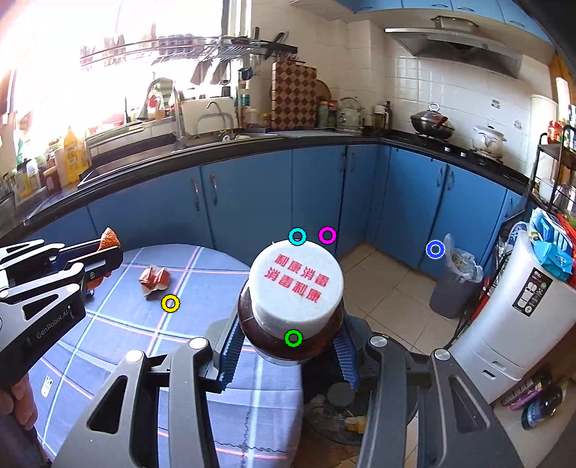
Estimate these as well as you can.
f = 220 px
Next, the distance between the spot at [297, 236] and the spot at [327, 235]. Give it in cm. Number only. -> 23.7
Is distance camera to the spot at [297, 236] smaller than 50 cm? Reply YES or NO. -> NO
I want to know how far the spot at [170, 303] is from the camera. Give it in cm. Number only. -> 34.1
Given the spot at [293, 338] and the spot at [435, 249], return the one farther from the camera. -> spot at [435, 249]
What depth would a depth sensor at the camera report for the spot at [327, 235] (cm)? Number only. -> 121.3
